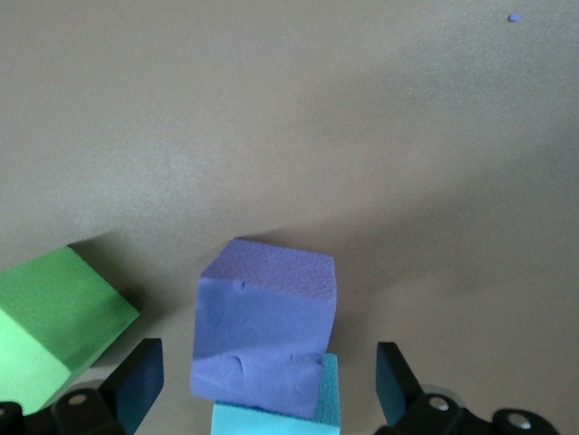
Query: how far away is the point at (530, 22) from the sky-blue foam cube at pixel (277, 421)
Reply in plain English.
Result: I get 22.0 cm.
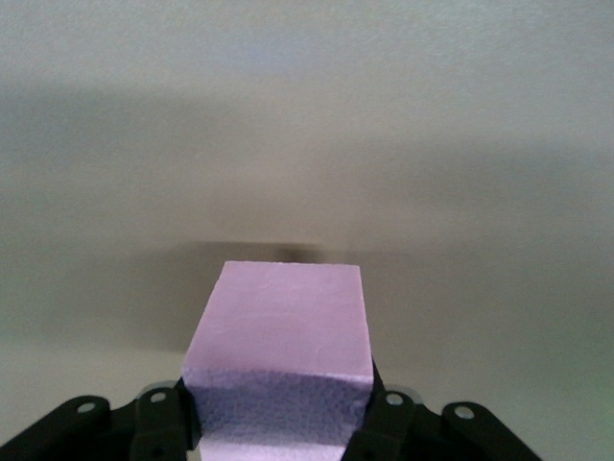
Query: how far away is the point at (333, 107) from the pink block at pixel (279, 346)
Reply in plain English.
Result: I get 10.7 cm.
